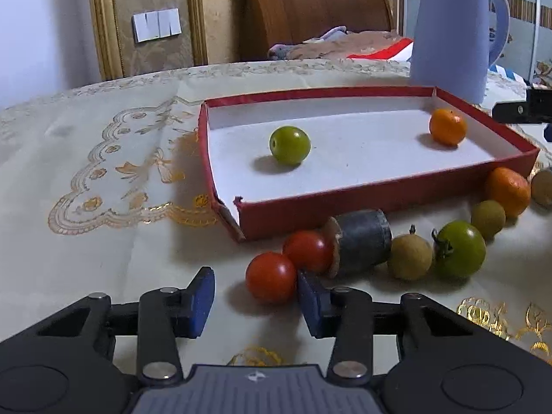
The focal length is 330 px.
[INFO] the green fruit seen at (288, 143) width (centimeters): 3.4
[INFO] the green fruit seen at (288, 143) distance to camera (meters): 0.262
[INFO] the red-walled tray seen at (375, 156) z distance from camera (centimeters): 28.9
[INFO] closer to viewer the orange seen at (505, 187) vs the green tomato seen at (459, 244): green tomato
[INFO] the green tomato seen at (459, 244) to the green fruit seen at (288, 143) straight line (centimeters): 15.5
